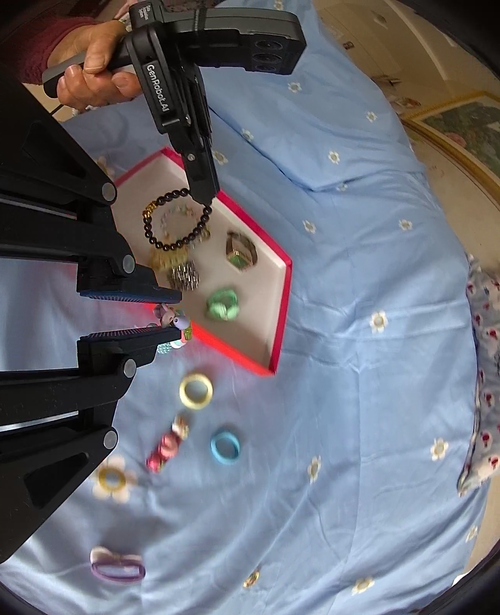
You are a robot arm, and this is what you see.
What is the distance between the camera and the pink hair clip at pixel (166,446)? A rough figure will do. ~18 cm.
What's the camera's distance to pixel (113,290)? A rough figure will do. ~7 cm.
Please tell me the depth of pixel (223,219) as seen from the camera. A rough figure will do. ~35 cm.
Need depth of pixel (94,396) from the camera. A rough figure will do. ~6 cm.
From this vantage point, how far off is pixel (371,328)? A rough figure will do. ~44 cm.
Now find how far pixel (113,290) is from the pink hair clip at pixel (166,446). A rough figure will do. ~17 cm.
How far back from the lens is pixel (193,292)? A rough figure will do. ~27 cm.
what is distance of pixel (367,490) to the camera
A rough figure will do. ~30 cm.
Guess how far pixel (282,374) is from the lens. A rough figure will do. ~34 cm.
